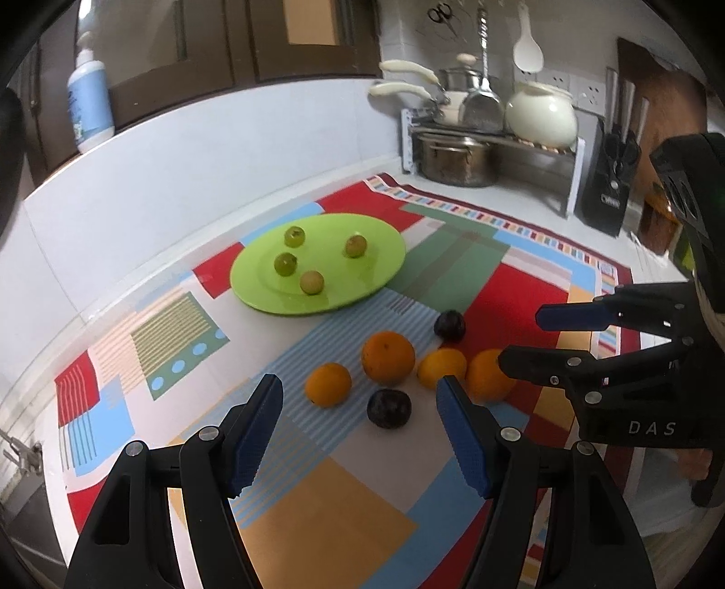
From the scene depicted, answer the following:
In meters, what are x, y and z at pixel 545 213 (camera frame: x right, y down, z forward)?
(0.373, -0.189, 0.445)

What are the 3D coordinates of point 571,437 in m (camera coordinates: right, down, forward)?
(0.166, 0.102, 0.152)

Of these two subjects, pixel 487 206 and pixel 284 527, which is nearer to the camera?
pixel 284 527

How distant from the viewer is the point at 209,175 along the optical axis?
32.7 cm

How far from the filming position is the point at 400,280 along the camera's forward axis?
31.4 cm

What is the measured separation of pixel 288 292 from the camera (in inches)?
12.07

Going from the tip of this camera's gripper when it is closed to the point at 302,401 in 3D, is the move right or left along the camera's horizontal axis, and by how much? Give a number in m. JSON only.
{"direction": "left", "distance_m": 0.045}

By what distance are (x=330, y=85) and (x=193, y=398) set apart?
0.529 metres

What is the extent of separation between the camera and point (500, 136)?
1.423ft

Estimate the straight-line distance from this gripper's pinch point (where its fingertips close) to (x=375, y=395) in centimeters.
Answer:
6.2

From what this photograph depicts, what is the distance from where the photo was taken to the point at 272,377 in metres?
0.108

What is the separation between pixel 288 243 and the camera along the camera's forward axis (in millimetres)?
378

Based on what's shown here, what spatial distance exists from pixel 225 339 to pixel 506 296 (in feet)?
1.009

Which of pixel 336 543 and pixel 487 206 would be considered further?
pixel 487 206

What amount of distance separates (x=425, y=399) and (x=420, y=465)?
0.175 ft

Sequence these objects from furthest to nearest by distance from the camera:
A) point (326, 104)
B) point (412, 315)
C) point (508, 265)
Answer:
point (326, 104) → point (508, 265) → point (412, 315)

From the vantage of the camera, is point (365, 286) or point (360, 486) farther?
point (365, 286)

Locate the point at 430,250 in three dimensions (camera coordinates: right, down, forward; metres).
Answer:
(0.095, -0.076, 0.357)

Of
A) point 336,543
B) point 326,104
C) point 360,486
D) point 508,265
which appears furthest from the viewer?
point 326,104

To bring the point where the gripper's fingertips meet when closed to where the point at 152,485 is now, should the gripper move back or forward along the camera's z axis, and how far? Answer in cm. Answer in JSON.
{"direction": "back", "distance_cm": 7.7}

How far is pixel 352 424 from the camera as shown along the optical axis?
7.61 inches

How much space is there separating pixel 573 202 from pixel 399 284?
41.0cm

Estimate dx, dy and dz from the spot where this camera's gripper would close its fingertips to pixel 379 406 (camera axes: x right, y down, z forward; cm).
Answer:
(1.4, 3.1, 4.8)

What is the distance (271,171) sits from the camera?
40.2 centimetres

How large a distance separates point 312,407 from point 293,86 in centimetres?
47.0

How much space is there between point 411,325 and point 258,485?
7.60 inches

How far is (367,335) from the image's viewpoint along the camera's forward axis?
257mm
